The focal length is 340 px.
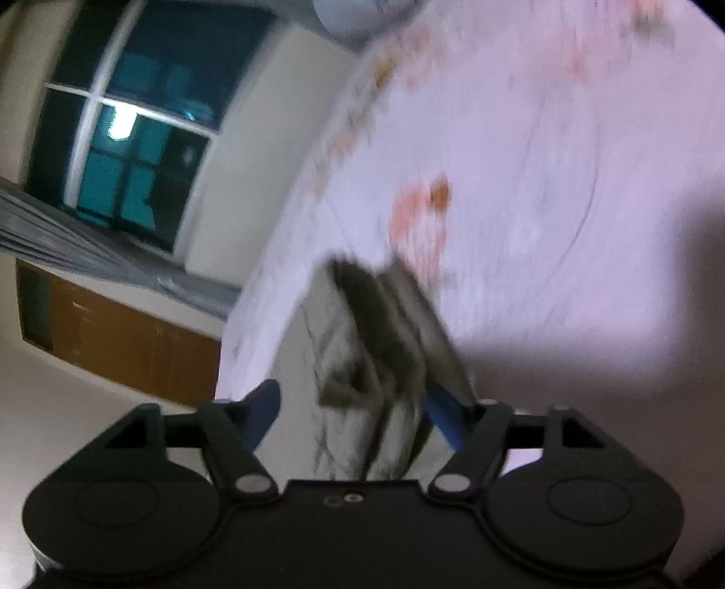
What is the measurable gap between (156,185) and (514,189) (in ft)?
6.831

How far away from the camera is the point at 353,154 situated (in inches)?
21.76

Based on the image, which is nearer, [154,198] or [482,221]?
[482,221]

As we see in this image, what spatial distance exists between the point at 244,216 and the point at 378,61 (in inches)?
50.43

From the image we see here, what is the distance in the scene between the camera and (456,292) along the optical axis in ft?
0.671

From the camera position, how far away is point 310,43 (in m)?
1.346

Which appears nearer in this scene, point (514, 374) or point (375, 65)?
point (514, 374)

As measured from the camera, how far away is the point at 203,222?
5.867 ft

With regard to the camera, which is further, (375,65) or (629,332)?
(375,65)

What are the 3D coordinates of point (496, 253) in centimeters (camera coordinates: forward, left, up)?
(18.2, -8.1, 3.3)

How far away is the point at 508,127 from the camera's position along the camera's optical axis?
0.641 ft

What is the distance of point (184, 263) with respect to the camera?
1913mm

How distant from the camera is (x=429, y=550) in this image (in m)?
0.042

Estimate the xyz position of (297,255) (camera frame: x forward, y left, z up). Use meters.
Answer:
(0.680, 0.122, 0.112)

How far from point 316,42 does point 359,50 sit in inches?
9.10

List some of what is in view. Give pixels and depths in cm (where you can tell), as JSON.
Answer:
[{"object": "dark window", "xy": [131, 150]}, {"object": "brown cabinet", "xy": [113, 334], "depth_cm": 202.6}, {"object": "pants", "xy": [386, 325]}]

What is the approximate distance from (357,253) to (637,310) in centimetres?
30.6

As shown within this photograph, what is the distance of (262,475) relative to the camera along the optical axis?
0.060 metres
